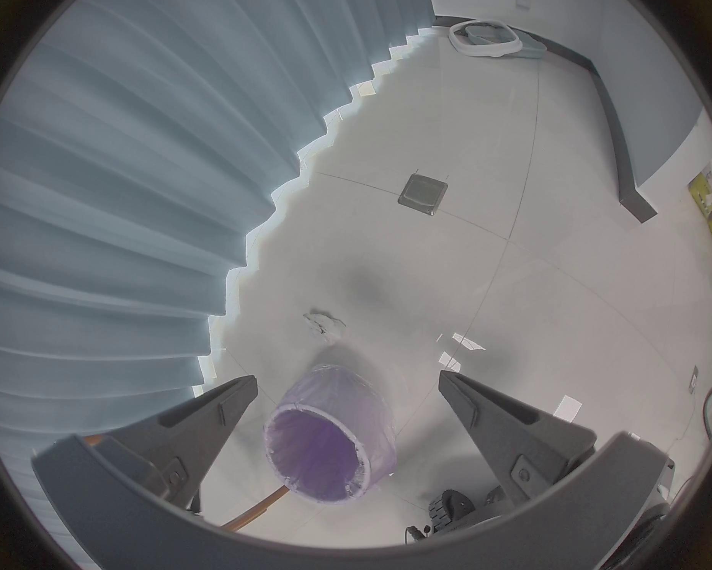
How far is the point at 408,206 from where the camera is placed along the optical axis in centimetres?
54.8

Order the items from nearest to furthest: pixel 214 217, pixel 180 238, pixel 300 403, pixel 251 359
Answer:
1. pixel 300 403
2. pixel 180 238
3. pixel 214 217
4. pixel 251 359

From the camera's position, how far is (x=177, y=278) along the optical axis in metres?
0.519

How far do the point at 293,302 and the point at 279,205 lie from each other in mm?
397

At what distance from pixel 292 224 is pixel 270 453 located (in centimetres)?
68.7

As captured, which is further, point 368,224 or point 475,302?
point 368,224

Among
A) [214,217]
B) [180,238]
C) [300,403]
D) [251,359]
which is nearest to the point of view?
[300,403]

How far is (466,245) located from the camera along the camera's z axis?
18.91 inches

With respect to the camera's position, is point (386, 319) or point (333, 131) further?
point (333, 131)

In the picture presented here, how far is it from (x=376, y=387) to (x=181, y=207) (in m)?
0.787

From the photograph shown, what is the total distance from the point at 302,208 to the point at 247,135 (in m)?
0.311

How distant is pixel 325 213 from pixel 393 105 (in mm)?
549

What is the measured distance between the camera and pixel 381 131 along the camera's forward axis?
2.045 ft

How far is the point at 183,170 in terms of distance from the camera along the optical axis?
1.210 feet

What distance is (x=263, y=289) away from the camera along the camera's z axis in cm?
68.5

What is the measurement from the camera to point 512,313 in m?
0.417

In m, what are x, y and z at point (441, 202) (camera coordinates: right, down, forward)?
(0.246, -0.236, 0.518)

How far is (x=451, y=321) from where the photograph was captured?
46.7 centimetres

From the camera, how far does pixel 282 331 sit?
0.629 m

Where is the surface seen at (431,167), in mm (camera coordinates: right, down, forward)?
(237, -364, 542)

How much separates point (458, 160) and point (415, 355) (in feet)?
1.953

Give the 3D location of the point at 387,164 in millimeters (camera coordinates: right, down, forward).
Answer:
(107, -401, 594)
